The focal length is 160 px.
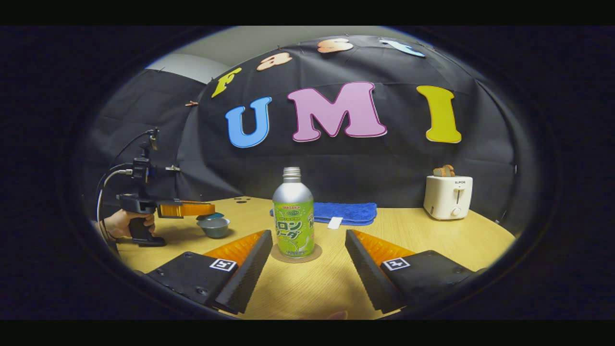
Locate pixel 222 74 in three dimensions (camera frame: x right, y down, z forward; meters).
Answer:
(-0.499, -0.669, 0.587)

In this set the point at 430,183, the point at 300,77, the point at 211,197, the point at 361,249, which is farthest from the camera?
the point at 211,197

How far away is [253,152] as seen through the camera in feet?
2.225

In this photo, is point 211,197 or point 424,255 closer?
point 424,255

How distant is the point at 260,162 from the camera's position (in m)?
0.677

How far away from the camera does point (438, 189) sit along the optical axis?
12.45 inches

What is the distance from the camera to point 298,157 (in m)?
0.607

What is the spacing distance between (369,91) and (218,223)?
0.670 metres

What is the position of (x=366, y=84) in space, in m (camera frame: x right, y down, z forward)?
(0.212, -0.387, 0.440)

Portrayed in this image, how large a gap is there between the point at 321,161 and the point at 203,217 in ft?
1.481

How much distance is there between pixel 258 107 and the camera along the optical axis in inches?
24.29

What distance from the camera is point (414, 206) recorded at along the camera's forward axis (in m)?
0.472

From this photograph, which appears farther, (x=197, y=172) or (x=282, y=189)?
(x=197, y=172)

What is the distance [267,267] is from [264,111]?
66.0 cm

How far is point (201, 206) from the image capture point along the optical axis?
0.300m

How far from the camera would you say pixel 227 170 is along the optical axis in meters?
0.743

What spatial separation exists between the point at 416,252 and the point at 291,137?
1.933 ft

